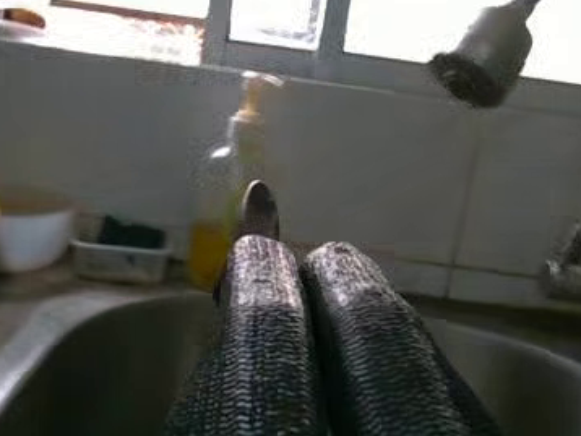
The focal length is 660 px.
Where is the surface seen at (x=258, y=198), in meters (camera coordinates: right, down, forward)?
(-0.006, -0.004, 0.123)

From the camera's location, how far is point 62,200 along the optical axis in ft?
1.941

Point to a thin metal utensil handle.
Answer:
(257, 208)

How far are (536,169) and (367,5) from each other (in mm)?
231

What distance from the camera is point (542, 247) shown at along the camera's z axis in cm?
63.3

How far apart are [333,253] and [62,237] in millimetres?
485

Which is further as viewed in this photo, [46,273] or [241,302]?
[46,273]

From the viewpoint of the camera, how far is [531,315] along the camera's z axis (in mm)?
631

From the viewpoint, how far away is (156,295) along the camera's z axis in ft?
1.734

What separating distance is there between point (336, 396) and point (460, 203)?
1.886 ft

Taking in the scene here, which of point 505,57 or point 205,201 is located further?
point 205,201

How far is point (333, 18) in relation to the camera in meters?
0.652

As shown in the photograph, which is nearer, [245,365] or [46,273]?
[245,365]

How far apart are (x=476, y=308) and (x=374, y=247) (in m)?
0.111

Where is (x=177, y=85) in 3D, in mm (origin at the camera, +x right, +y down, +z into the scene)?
(-102, -121, 587)

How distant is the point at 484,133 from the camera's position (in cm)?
61.2

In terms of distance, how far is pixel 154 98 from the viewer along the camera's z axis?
587 millimetres

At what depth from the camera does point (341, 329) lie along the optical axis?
7.4 centimetres
